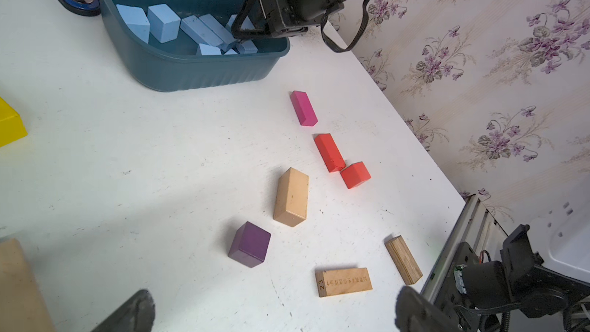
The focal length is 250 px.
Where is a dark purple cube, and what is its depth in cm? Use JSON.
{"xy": [248, 245], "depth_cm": 23.7}
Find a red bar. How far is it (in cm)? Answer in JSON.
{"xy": [329, 151], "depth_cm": 39.2}
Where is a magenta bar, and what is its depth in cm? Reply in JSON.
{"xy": [303, 108], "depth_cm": 41.5}
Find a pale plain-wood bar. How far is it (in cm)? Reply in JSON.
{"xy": [292, 195], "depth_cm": 29.2}
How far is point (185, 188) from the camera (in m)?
0.261
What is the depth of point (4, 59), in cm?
23.4
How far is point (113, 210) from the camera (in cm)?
21.9
